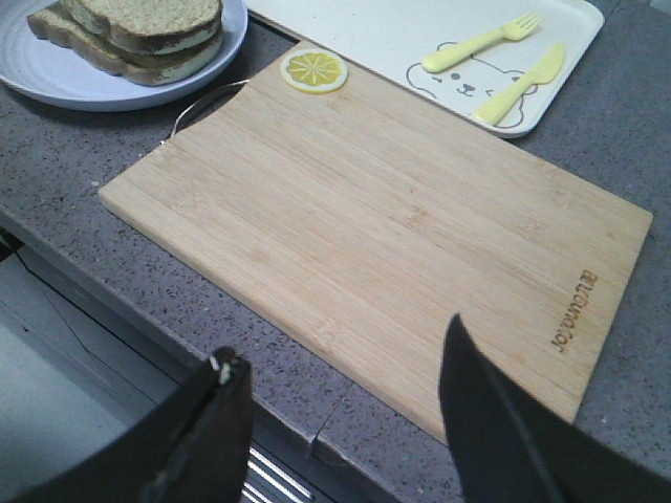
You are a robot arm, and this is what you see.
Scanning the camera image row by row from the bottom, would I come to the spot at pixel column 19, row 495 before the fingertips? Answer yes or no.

yes

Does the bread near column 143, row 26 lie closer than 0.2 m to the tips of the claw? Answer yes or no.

no

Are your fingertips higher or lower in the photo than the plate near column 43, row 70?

lower

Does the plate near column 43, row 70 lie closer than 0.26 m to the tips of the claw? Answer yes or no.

no

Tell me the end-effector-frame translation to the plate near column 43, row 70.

left: 0.251 m, up: 0.050 m, forward: 0.364 m

